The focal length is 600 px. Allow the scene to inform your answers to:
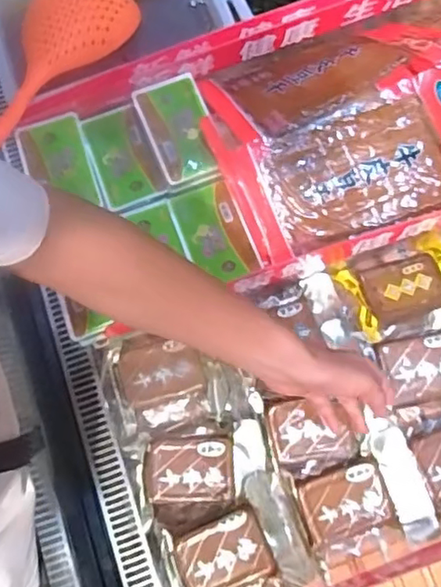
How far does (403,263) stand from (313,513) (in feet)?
1.095

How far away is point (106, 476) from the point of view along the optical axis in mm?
739

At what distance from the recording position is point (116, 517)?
728 mm

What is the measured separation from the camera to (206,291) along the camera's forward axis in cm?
49.5

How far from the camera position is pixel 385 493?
71.7cm

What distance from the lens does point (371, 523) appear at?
0.718 metres

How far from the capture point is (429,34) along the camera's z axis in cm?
80.0

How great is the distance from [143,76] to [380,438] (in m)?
0.553

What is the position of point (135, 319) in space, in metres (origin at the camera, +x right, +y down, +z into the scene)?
(-0.070, 0.020, 0.493)

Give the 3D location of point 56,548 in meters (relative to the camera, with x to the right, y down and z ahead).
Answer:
(-0.190, 0.292, 0.707)

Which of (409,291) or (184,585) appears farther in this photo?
(409,291)

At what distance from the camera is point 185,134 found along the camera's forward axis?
78.3 centimetres

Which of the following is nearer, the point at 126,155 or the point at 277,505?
the point at 277,505

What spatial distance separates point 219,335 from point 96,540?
0.351 m

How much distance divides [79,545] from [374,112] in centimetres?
64.0

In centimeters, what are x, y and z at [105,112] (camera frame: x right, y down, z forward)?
(-15.9, -25.1, 80.9)

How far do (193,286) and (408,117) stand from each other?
438 mm

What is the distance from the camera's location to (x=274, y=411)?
2.448 ft

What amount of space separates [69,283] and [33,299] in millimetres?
350

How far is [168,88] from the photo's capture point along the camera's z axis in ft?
2.612
